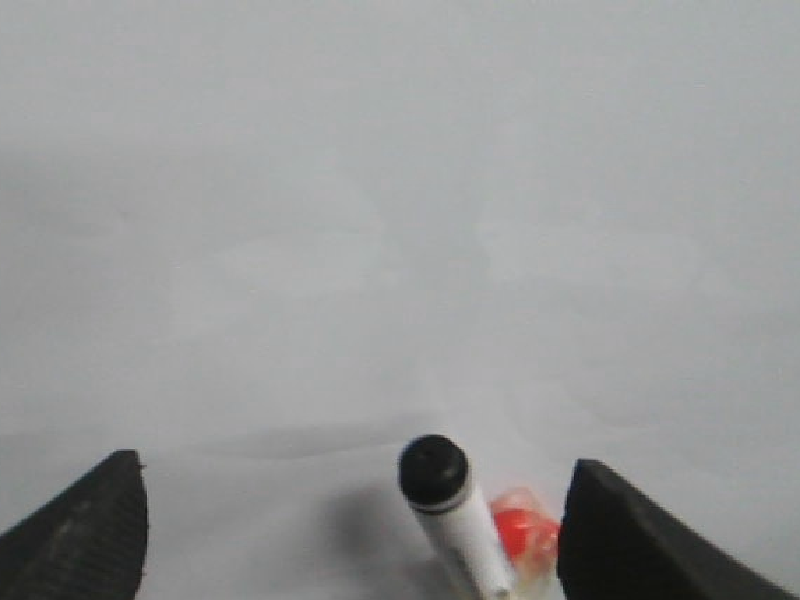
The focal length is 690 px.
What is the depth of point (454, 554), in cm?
15.5
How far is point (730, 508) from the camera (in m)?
0.204
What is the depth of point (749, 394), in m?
0.190
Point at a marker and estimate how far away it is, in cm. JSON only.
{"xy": [437, 484], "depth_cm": 14.1}
